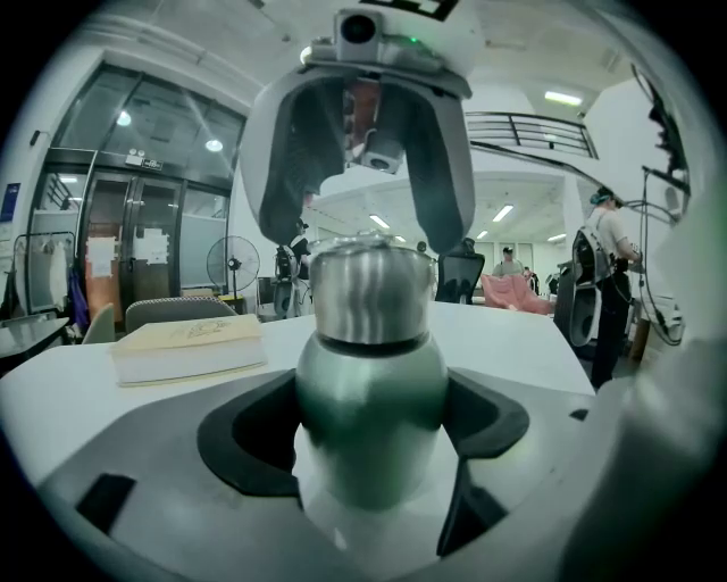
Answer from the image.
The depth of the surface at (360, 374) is 0.063 m.
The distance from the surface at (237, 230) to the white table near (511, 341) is 3.523 m.
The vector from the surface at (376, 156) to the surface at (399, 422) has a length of 0.169 m.
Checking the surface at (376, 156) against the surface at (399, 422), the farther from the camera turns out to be the surface at (376, 156).
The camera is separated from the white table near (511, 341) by 0.234 m.
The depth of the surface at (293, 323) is 0.395 m.
